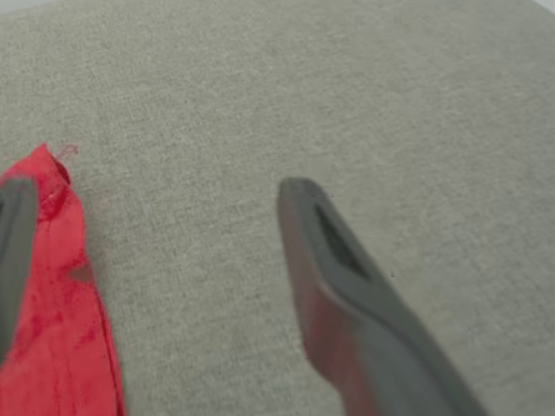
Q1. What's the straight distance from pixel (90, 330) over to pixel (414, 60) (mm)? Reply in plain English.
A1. Around 203 mm.

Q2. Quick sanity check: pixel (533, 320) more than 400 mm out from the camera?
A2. No.

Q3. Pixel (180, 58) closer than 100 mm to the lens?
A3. No.

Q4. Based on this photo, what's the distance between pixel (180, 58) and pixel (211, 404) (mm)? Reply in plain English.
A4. roughly 184 mm

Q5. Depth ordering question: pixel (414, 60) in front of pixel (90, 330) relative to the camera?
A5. No.

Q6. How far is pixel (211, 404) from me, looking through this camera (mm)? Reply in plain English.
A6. About 182 mm from the camera.

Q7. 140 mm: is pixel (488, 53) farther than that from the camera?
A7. Yes.

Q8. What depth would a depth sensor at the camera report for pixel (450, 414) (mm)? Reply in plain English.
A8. Its depth is about 76 mm.

